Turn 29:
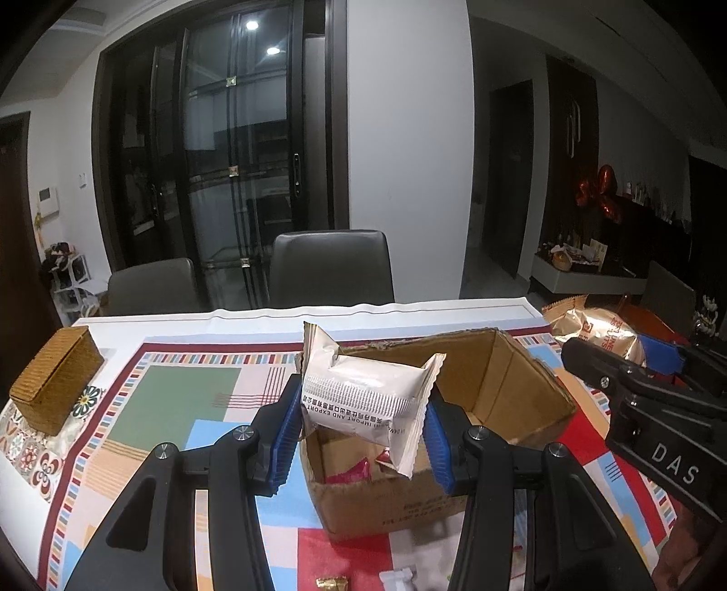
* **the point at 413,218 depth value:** 1.269 m
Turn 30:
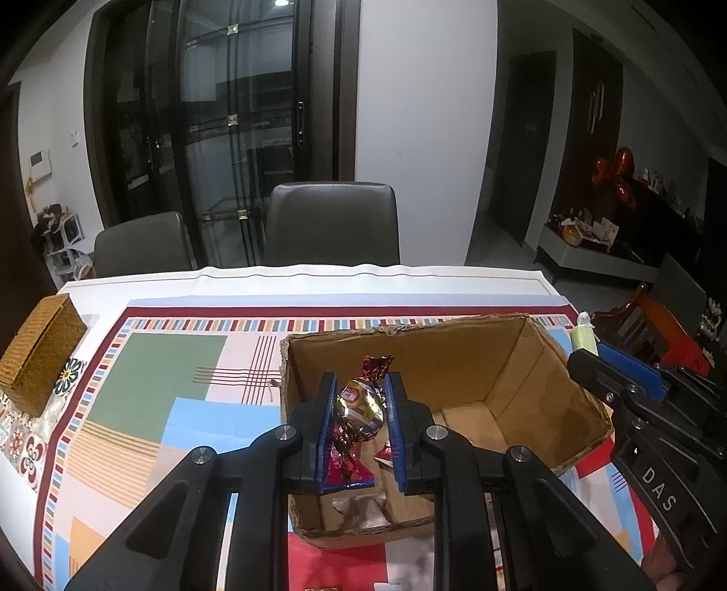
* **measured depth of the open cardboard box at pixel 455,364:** 0.261 m
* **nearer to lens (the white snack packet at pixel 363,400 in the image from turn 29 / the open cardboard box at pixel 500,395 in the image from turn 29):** The white snack packet
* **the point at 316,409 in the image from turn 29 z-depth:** 0.099 m
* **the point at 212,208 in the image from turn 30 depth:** 1.306 m
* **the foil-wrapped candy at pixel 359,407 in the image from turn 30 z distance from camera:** 0.108 m
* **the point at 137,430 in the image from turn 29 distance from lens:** 0.310 m
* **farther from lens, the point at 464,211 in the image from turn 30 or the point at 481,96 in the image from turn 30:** The point at 464,211 in the image from turn 30
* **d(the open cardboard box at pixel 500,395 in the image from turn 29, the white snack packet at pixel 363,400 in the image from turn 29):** 0.281 m
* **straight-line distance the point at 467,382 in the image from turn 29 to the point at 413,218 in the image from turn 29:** 1.081 m
